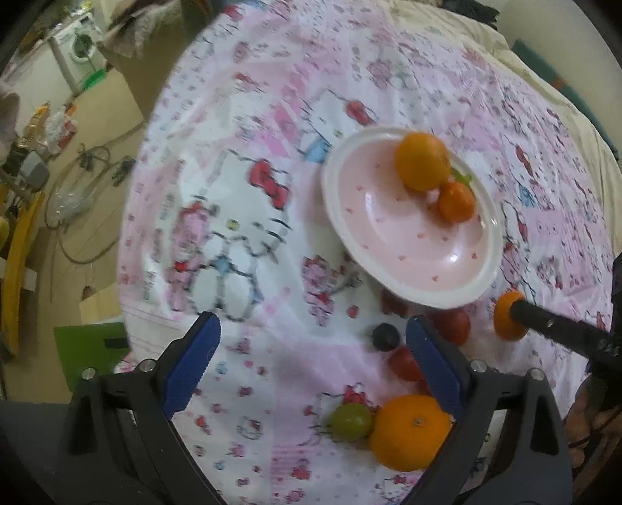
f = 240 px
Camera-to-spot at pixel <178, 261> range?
About 161 millimeters.
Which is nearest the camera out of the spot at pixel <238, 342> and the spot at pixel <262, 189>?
The spot at pixel <238, 342>.
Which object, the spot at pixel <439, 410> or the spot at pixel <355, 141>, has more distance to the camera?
The spot at pixel <355, 141>.
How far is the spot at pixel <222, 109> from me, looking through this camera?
About 212 millimeters.
